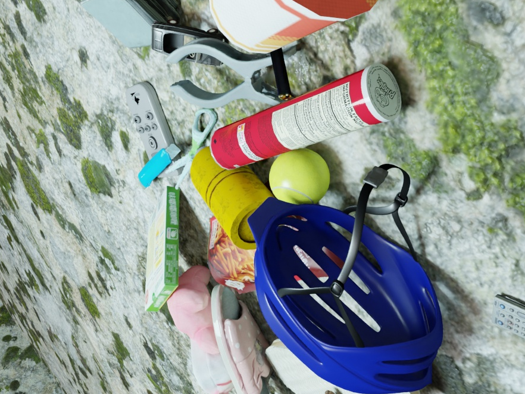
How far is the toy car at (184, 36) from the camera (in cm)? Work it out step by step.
Edges: (152, 30), (224, 40)
Real span across the line of sight ≈ 8.8 cm
Apparent span = √((224 - 152)² + (40 - 30)²) = 73 px
Focal length ≈ 550 px
Distance from the camera = focal length · real span / apparent span = 550 · 8.8 / 73 = 66.3 cm
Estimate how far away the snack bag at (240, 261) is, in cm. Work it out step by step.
Edges: (209, 226), (326, 277)
Real span across the line of sight ≈ 16.6 cm
Apparent span = √((326 - 209)² + (277 - 226)²) = 128 px
Distance from the camera = focal length · real span / apparent span = 550 · 16.6 / 128 = 71.3 cm
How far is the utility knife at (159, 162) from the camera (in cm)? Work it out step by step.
Edges: (176, 145), (140, 182)
Real span across the line of sight ≈ 8.0 cm
Apparent span = √((176 - 140)² + (182 - 145)²) = 52 px
Distance from the camera = focal length · real span / apparent span = 550 · 8.0 / 52 = 84.6 cm
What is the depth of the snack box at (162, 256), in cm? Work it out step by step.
Edges: (163, 193), (163, 306)
Real span across the line of sight ≈ 18.3 cm
Apparent span = 306 - 193 = 113 px
Distance from the camera = focal length · real span / apparent span = 550 · 18.3 / 113 = 89.1 cm
